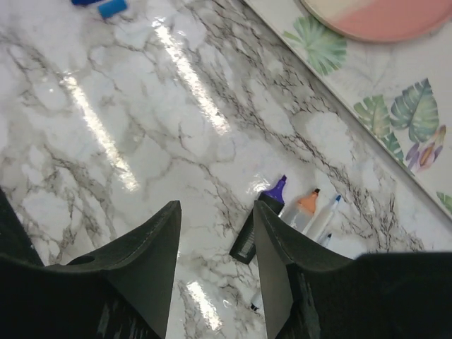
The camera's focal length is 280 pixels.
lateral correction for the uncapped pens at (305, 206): right 8.7 cm
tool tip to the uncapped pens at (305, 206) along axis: 7.5 cm
